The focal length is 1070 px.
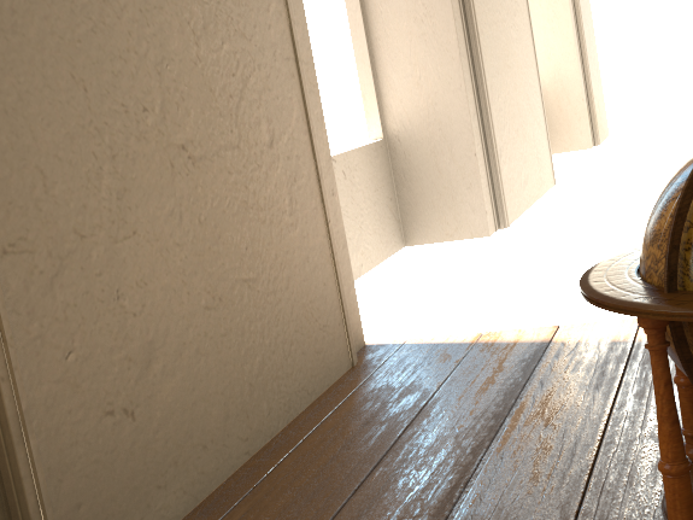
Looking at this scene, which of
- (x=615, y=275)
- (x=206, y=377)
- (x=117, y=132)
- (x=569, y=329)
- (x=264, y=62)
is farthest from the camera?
(x=569, y=329)

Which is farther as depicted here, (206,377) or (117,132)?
(206,377)

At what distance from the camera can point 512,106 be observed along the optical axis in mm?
11996

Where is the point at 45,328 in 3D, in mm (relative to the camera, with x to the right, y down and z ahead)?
(-1102, 250, 3955)

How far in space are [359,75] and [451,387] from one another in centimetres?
553

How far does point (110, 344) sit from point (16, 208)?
73 cm

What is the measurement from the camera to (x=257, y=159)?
575cm

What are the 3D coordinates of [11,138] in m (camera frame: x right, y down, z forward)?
(-1.21, -0.44, 3.89)

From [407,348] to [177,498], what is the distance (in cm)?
253

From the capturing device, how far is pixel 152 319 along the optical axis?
463cm

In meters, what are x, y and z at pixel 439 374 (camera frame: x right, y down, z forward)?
(0.53, 0.66, 6.14)

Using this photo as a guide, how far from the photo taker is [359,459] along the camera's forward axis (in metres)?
5.00

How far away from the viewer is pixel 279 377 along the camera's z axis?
18.7 feet

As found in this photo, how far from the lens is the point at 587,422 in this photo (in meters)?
4.91

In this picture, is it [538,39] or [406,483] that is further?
[538,39]

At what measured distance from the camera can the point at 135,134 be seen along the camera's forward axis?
4.66m

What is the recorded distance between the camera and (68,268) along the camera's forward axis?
162 inches

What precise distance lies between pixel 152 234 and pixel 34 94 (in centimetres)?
89

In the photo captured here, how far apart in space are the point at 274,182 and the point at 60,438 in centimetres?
231

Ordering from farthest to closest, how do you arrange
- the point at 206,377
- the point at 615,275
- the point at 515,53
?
the point at 515,53 → the point at 206,377 → the point at 615,275

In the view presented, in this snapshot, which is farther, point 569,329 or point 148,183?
point 569,329

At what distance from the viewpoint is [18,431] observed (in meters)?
3.76

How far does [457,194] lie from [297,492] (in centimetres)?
637
